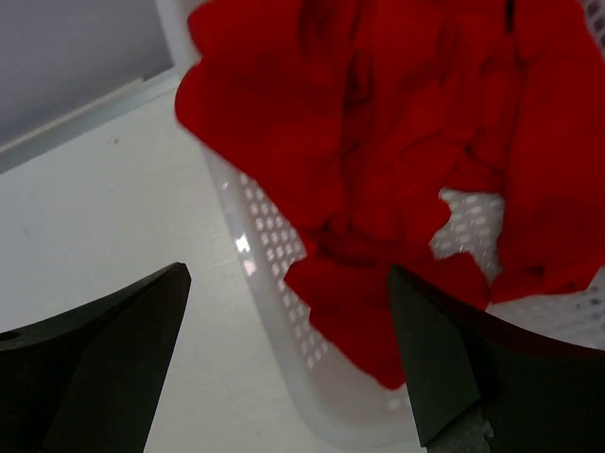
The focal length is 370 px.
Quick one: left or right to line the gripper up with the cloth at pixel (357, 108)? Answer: right
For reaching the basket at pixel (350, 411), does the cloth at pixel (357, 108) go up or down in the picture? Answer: down
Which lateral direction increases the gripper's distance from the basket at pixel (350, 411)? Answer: left
